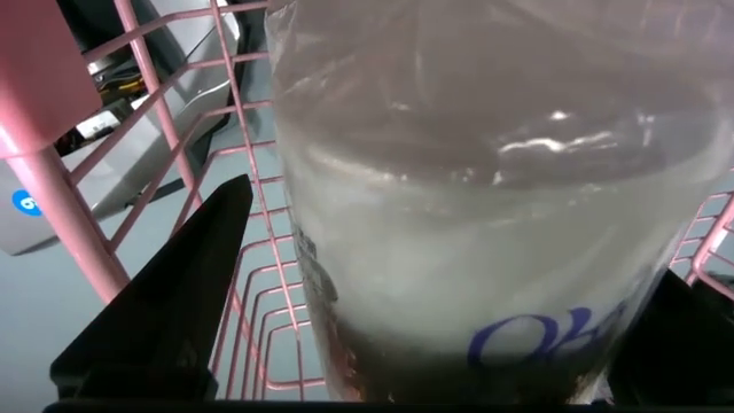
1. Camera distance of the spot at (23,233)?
623 millimetres
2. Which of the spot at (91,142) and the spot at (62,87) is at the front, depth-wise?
The spot at (62,87)
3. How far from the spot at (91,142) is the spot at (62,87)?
593 millimetres
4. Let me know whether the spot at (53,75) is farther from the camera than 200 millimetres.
Nope
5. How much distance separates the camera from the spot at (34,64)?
98 millimetres
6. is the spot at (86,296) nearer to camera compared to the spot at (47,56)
Nope
